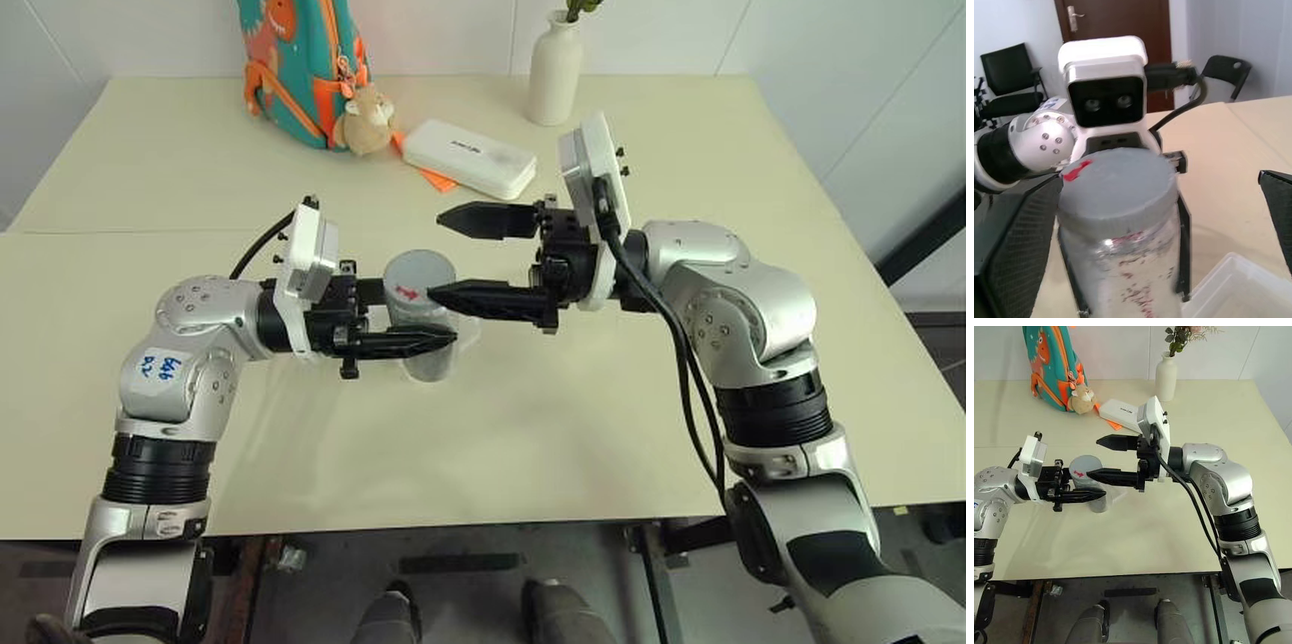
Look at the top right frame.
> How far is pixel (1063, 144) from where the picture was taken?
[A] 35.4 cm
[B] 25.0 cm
B
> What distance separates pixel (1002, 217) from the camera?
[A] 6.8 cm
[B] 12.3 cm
A
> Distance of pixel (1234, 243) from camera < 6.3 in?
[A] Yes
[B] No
B
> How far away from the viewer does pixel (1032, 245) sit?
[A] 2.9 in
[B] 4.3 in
A
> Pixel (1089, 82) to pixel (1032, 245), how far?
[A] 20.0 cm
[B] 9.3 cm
B
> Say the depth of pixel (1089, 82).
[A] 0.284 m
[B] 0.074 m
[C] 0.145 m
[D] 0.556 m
C
